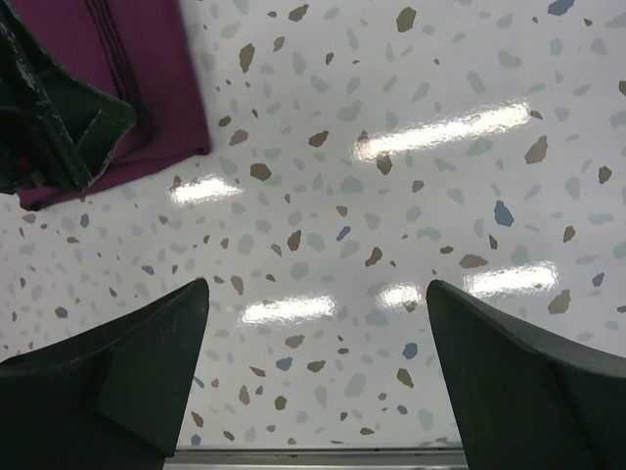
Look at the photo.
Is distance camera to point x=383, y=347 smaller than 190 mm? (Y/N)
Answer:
N
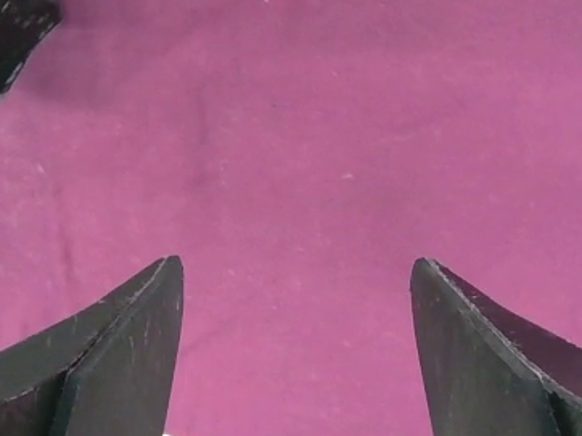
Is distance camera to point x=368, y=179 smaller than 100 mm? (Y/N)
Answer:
N
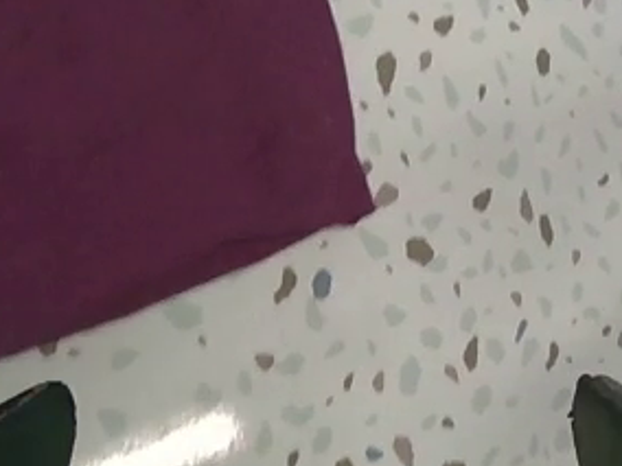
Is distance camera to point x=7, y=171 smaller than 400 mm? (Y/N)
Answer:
Y
